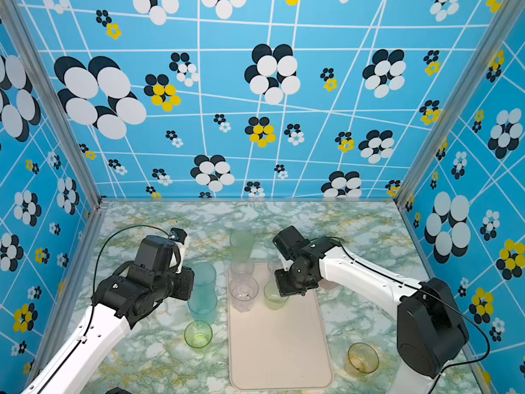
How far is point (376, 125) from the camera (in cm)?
101.8
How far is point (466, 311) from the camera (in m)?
0.93
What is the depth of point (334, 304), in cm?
95.9
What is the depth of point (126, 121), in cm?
102.3
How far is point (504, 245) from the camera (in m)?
0.80
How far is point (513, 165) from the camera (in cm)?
78.1
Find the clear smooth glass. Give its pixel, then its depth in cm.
(243, 289), 95.7 cm
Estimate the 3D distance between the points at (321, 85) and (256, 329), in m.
0.73
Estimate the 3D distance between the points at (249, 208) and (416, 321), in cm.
79.9
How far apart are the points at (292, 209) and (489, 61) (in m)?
0.68
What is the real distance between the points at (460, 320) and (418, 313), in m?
0.09
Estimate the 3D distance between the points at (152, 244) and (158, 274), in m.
0.06
